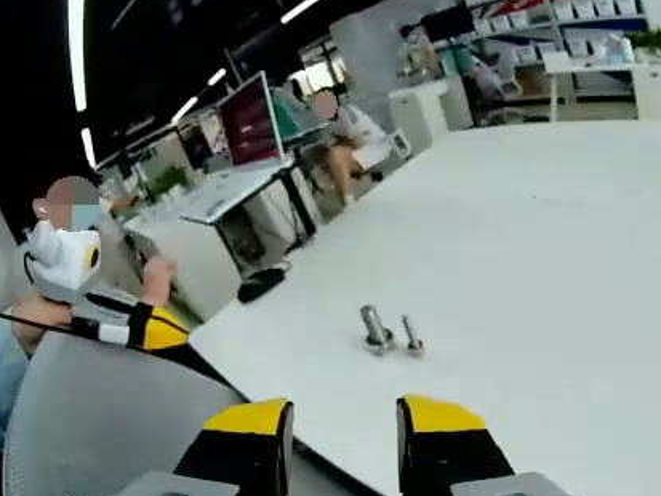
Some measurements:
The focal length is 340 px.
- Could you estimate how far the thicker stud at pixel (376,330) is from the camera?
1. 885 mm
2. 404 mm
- 2.
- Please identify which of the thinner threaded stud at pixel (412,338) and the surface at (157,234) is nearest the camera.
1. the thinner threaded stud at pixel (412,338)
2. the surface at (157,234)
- 1.
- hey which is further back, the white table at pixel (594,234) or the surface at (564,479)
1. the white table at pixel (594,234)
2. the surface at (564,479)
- 1.
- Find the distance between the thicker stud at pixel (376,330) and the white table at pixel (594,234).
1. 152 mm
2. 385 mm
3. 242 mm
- 2.
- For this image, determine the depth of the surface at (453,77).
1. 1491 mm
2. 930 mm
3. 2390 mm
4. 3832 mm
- 4.
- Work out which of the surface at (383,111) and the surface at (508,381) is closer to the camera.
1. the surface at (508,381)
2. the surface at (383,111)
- 1.
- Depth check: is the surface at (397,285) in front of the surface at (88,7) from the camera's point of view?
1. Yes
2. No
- 1.
